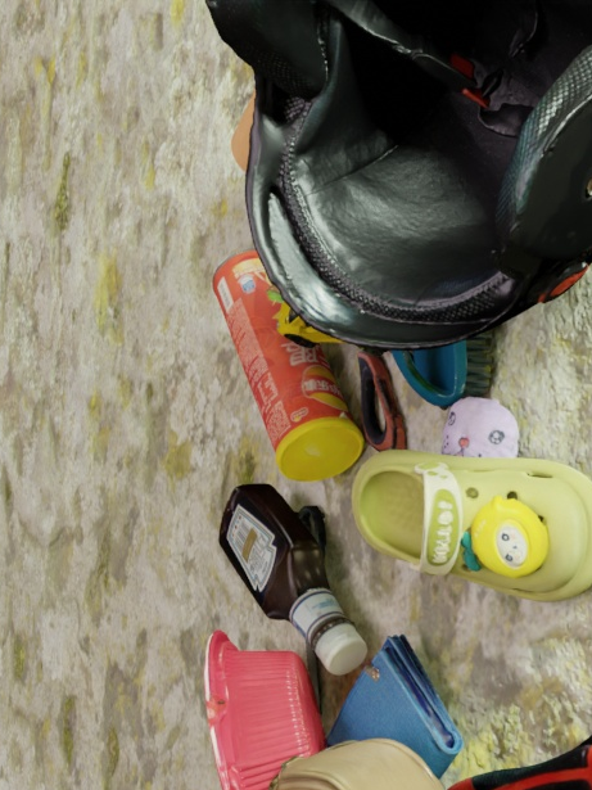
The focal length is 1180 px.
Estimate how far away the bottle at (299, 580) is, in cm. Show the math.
Edges: (266, 484), (331, 674)
Actual size across the line of sight ~ 16.4 cm
Size in the image = sqrt((331 - 266)**2 + (674 - 484)**2) = 201 px
Distance from the camera = focal length * actual size / size in the image = 1180 * 16.4 / 201 = 96.3 cm
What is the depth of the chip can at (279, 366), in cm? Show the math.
Edges: (229, 258), (333, 476)
Actual size across the line of sight ~ 20.3 cm
Size in the image = sqrt((333 - 229)**2 + (476 - 258)**2) = 242 px
Distance from the camera = focal length * actual size / size in the image = 1180 * 20.3 / 242 = 99.0 cm
